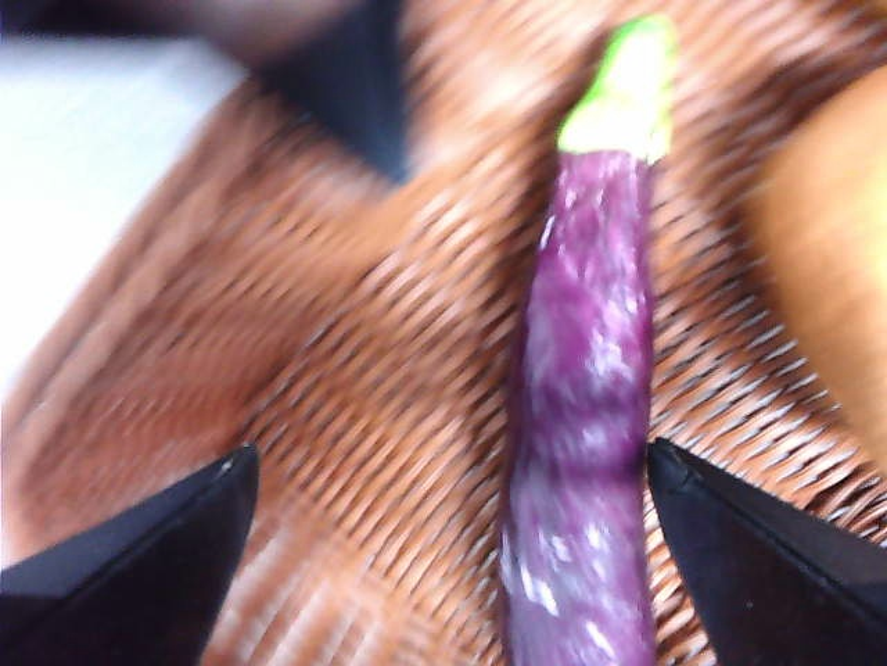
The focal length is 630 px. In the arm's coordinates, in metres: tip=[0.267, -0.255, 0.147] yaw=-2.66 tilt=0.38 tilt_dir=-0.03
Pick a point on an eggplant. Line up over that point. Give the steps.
Eggplant: at (589, 418)
Where the gripper would land: (501, 410)
Offset right in the picture ≈ 0.027 m
Offset up in the picture ≈ 0.012 m
Picture right, in the arm's axes = (cos(yaw), sin(yaw)) = (cos(-2.66), sin(-2.66)) = (-0.886, -0.463)
Picture up, in the arm's axes = (-sin(yaw), cos(yaw)) = (0.463, -0.886)
Move = offset right × picture right + offset up × picture up = 0.027 × (-0.886, -0.463) + 0.012 × (0.463, -0.886) = (-0.018, -0.023) m
Target = tip + move = (0.267, -0.255) + (-0.018, -0.023) = (0.249, -0.278) m
Length of the move = √((-0.018)² + (-0.023)²) = 0.029 m
Lined up to begin with (within 0.02 m)? 0.029 ≥ 0.02, so no
